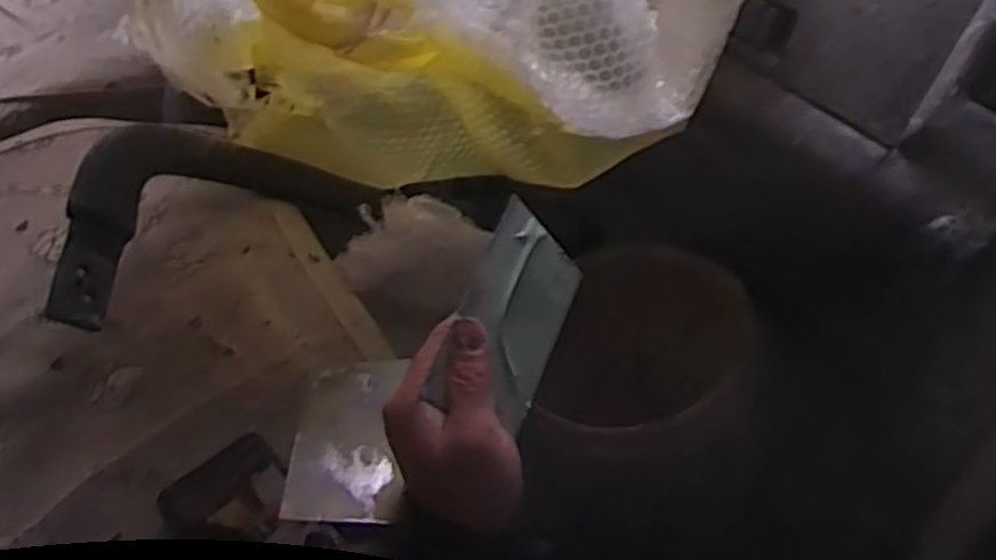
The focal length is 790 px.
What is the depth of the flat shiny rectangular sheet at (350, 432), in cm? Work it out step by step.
Endpoints: (345, 366), (345, 523)
Actual size ≈ 10.9 cm
Size in the image = 523 − 366 = 157 px
Distance = focal length × actual size ÷ size in the image = 790 × 10.9 ÷ 157 = 54.8 cm
